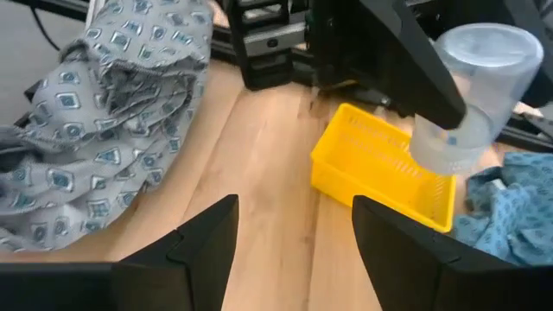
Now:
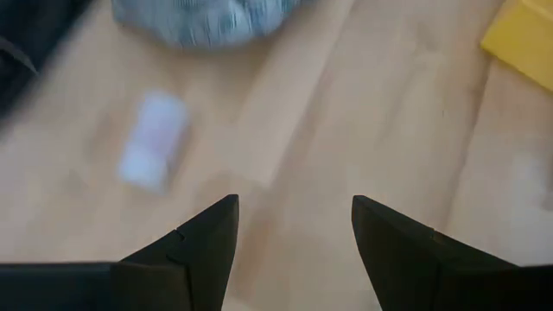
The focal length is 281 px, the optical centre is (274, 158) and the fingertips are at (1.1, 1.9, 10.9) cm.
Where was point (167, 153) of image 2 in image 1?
out of view
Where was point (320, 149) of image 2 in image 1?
out of view
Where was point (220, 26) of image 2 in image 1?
[53, 232]
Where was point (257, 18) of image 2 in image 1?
[98, 215]
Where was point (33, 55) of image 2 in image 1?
out of view
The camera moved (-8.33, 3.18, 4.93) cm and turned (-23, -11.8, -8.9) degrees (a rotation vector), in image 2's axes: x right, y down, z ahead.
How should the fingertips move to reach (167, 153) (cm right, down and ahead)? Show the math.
In image 1: out of view, so can't triangulate
Estimated depth ≈ 19.4 cm
Right of the camera = (x − centre x) × depth / focal length = (167 − 274) × 19.4 / 281 = -7.4 cm
Down from the camera = (y − centre y) × depth / focal length = (153 − 158) × 19.4 / 281 = -0.3 cm
Offset = (right, down, depth) − fingertips = (-7.4, -0.3, 19.4) − (1.1, 1.9, 10.9) = (-8.5, -2.2, 8.5) cm
If I closed now, would that point be between the fingertips? no
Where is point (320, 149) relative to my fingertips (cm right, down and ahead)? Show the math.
In image 1: out of view, so can't triangulate
Estimated depth ≈ 21.9 cm
Right of the camera = (x − centre x) × depth / focal length = (320 − 274) × 21.9 / 281 = 3.6 cm
Down from the camera = (y − centre y) × depth / focal length = (149 − 158) × 21.9 / 281 = -0.7 cm
Offset = (right, down, depth) − fingertips = (3.6, -0.7, 21.9) − (1.1, 1.9, 10.9) = (2.5, -2.6, 11.0) cm
If I closed now, would that point be between the fingertips? no
